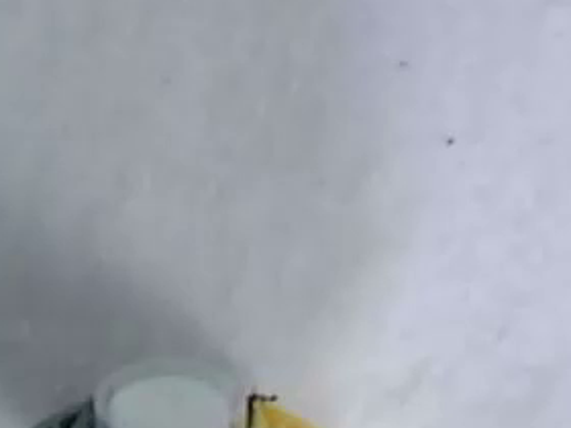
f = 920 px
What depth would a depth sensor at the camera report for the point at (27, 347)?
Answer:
11.9 cm
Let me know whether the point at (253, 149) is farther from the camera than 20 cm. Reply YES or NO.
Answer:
NO
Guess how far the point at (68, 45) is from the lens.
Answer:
11.6 cm
